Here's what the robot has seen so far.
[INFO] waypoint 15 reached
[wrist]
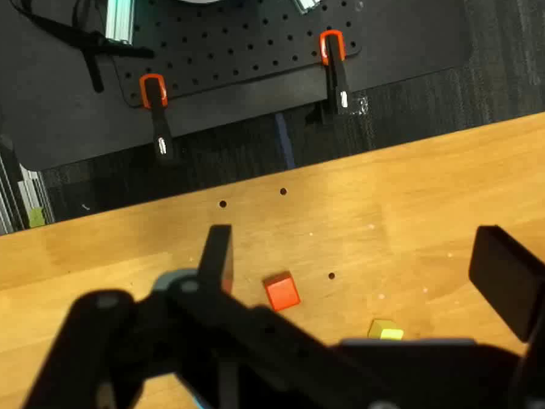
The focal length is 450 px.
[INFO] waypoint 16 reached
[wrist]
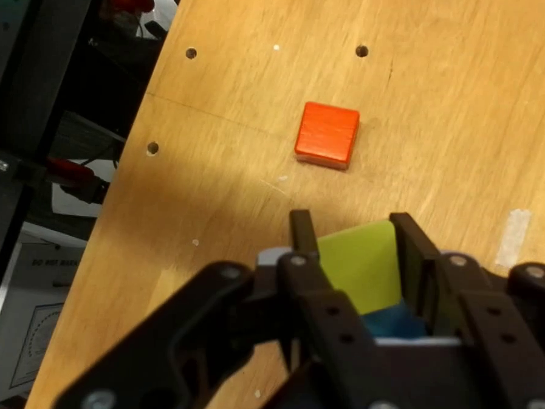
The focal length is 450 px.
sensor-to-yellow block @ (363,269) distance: 0.155 m
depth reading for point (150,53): 1.230 m
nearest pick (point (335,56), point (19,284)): point (335,56)
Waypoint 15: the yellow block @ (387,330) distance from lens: 0.598 m
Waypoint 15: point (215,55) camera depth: 0.557 m
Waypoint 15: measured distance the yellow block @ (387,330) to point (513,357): 0.536 m
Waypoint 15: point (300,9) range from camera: 0.562 m
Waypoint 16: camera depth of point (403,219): 0.158 m
